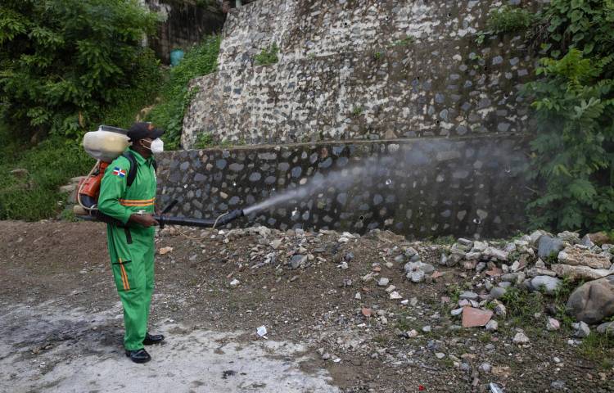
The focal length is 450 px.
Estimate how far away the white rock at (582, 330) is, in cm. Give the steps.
Endpoints: (573, 329), (590, 330)
Real span ≈ 12.1 cm
Span in pixels = √((590 - 573)² + (330 - 329)²) = 17 px
Distance from the camera = focal length · real span / span in pixels = 450 · 12.1 / 17 = 320.3 cm
